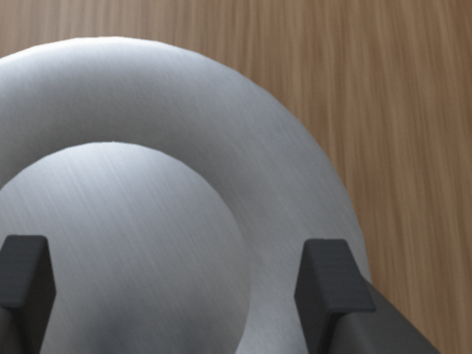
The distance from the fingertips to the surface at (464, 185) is 169 mm.
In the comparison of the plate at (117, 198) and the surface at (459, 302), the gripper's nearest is the plate.
